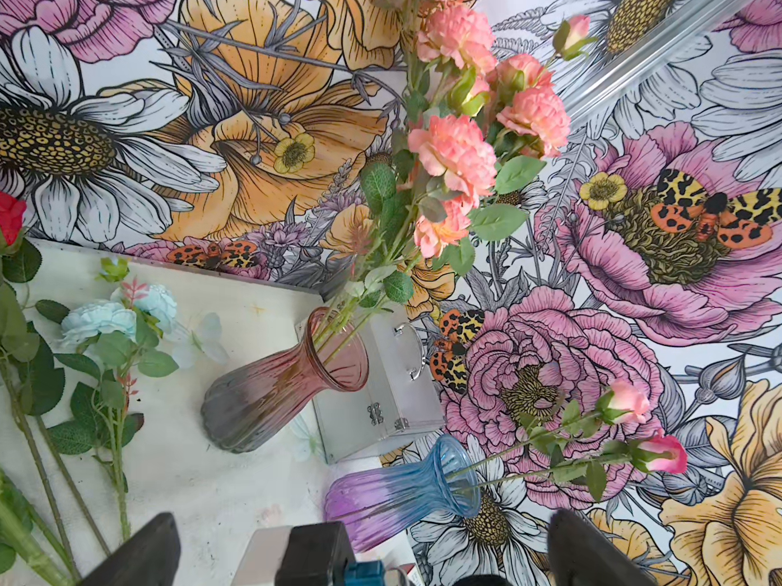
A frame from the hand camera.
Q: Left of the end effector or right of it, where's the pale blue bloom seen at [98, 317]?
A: left
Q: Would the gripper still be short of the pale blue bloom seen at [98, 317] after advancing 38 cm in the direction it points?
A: no
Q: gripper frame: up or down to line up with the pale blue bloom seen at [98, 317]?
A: down
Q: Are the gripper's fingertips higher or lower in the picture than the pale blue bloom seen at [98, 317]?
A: lower
